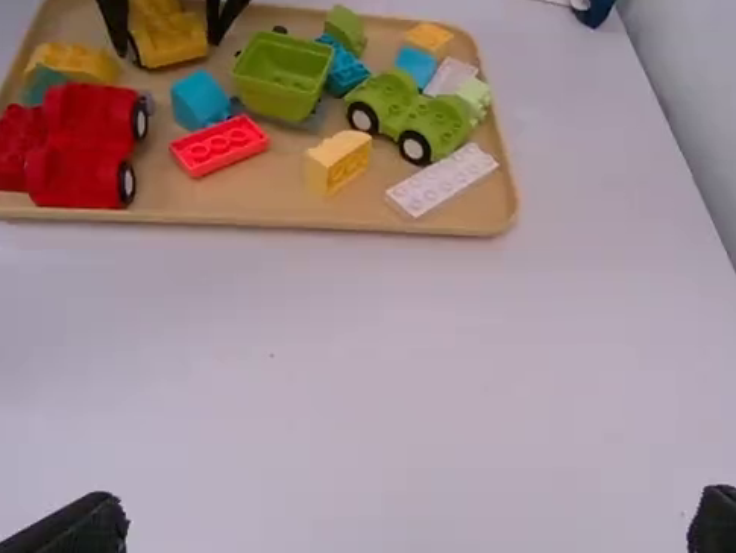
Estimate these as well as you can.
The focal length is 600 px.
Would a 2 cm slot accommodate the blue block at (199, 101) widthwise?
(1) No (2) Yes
(1) No
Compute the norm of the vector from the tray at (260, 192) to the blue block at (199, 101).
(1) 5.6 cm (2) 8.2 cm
(2) 8.2 cm
